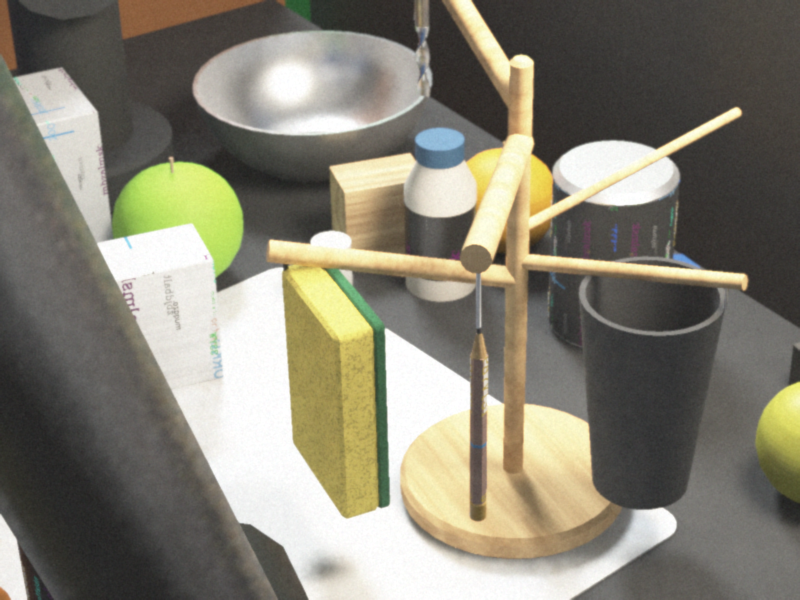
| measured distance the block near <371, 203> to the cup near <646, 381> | 0.35 metres |
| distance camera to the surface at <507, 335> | 0.89 metres |
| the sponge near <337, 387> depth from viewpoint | 0.81 metres |
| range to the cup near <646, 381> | 0.82 metres |
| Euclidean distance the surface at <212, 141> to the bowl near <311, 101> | 0.08 metres |
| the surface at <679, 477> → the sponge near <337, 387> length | 0.18 metres |
